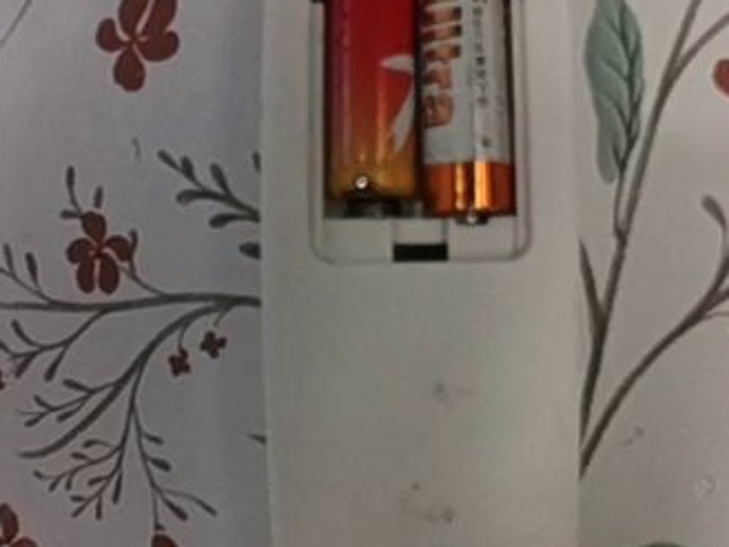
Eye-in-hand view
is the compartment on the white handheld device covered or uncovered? It's uncovered, with the inside of the compartment exposed.
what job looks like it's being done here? Looks like the batteries in a white remote are being swapped or checked.
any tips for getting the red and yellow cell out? Ease it against the spring contact and lift one end gently, without prying hard on the plastic or the wrapper.
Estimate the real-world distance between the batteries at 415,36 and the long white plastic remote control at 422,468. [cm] The distance is about 4.8 centimetres.
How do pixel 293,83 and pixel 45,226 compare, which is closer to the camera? Closer: pixel 293,83
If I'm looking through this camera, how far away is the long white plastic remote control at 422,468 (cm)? Estimated at 8.0 centimetres.
